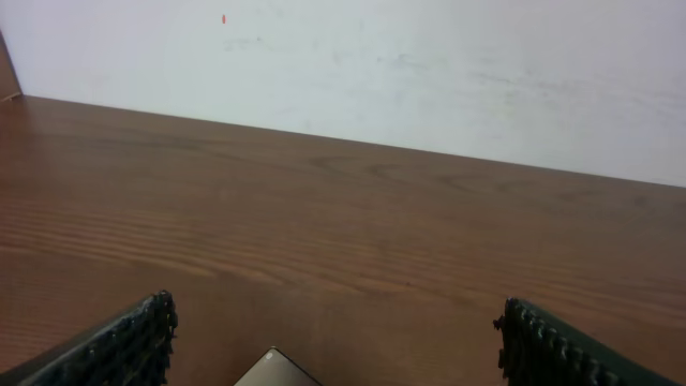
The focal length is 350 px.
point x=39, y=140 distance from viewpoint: 46.0 centimeters
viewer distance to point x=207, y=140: 53.3 centimeters
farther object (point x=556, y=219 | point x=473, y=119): point x=473, y=119
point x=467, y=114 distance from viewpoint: 59.6 centimeters
